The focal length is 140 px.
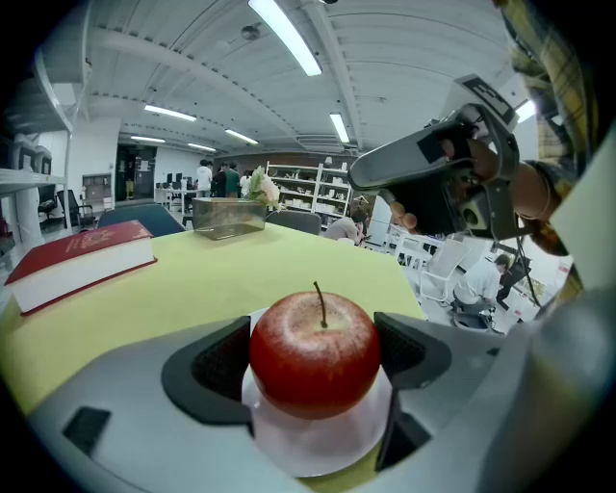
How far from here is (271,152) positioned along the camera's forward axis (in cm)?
462.3

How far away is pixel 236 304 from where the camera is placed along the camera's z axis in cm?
16.3

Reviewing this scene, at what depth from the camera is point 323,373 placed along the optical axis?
67 millimetres

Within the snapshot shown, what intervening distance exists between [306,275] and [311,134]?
4829mm

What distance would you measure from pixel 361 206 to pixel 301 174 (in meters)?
2.170

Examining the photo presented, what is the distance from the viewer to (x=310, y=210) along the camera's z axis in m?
4.496

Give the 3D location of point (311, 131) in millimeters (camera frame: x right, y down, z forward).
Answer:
(41, -3281, 3532)

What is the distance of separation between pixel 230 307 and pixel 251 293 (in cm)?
3.8

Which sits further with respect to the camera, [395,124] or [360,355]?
[395,124]

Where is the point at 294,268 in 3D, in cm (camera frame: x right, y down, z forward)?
(-3.1, 4.4, 28.3)

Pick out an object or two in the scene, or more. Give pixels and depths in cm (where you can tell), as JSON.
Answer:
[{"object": "red book", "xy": [77, 260]}, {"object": "red apple", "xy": [315, 351], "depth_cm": 7.5}, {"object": "small white plate", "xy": [318, 445]}]

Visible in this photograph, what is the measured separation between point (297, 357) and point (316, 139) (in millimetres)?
4885

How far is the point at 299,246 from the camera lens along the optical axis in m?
0.411

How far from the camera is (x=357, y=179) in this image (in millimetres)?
112

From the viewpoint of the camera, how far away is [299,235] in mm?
530

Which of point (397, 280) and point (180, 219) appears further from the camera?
point (180, 219)

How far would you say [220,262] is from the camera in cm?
24.7

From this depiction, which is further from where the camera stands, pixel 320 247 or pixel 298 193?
pixel 298 193
